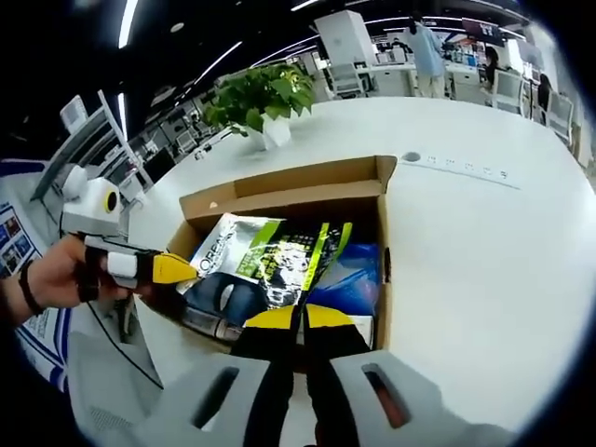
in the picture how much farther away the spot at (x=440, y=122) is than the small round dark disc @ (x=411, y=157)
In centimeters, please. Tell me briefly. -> Around 7 centimetres deeper.
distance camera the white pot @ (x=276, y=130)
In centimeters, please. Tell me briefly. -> It's roughly 60 centimetres from the lens.
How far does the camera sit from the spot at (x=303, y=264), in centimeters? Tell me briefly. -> Looks like 16 centimetres.
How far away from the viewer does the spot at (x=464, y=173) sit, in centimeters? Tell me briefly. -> Around 26 centimetres.
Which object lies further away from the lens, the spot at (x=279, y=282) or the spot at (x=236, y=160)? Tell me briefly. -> The spot at (x=236, y=160), by depth.
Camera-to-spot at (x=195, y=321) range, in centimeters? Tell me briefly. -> About 21 centimetres.
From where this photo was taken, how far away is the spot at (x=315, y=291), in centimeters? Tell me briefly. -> It's about 16 centimetres away.
